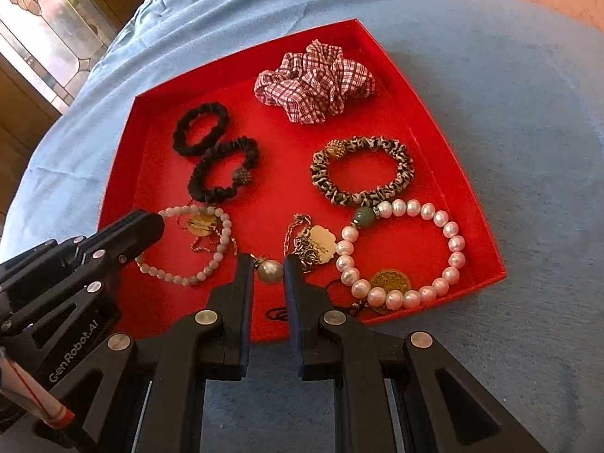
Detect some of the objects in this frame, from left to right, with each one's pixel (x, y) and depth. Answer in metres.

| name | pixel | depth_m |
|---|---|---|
| red tray | [147, 173] | 0.242 |
| black hair tie | [180, 145] | 0.238 |
| metal chain with pendant | [201, 224] | 0.186 |
| white pearl bracelet | [225, 238] | 0.174 |
| black hair tie | [241, 175] | 0.192 |
| plaid scrunchie | [310, 84] | 0.191 |
| metal chain with pendant | [315, 245] | 0.156 |
| leopard print hair tie | [336, 149] | 0.177 |
| white pearl bracelet | [376, 297] | 0.121 |

